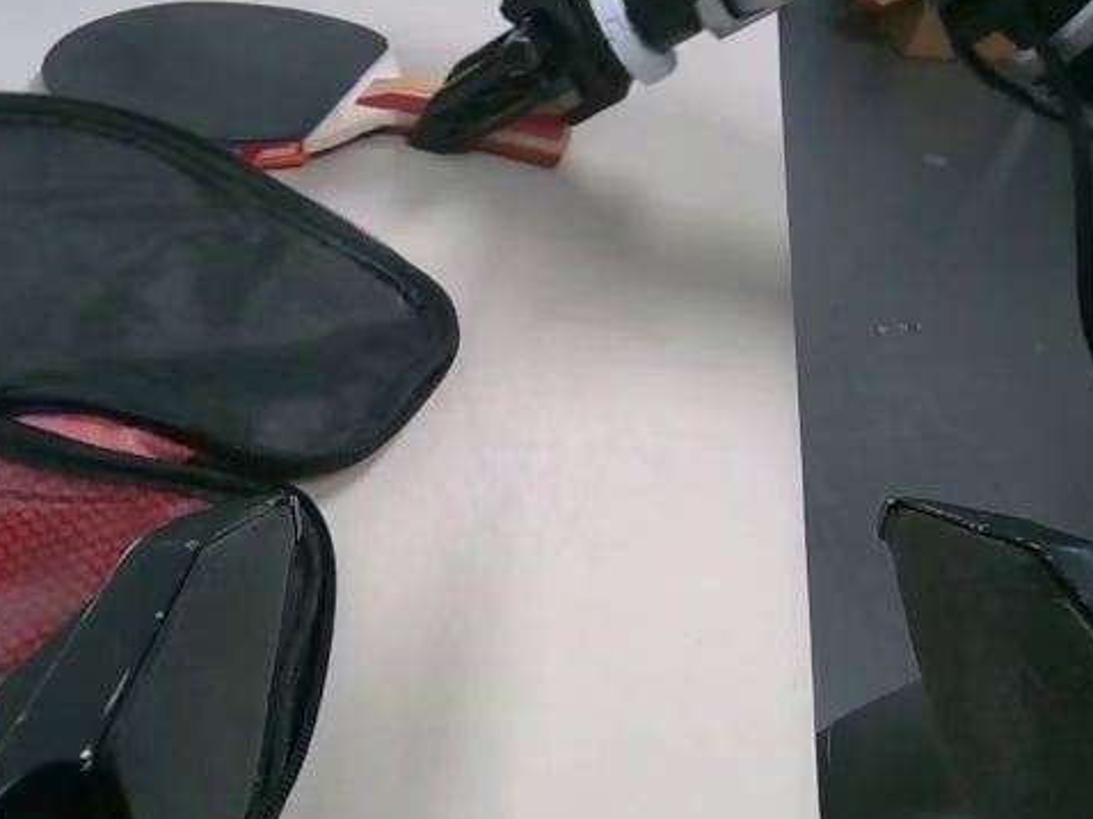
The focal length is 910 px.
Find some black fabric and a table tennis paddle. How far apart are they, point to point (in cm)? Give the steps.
Black fabric: pixel (12, 252), depth: about 30.2 cm
Table tennis paddle: pixel (282, 85), depth: about 42.0 cm
Gap in the image plane: about 12.0 cm
Depth gap = 42.0 - 30.2 = 11.8 cm
Straight-line distance = sqrt(gap in the image plane^2 + depth gap^2) = sqrt(12.0^2 + 11.8^2) = 16.8 cm
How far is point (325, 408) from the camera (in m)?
0.27
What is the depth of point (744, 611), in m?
0.25
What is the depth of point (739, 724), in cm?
22.8
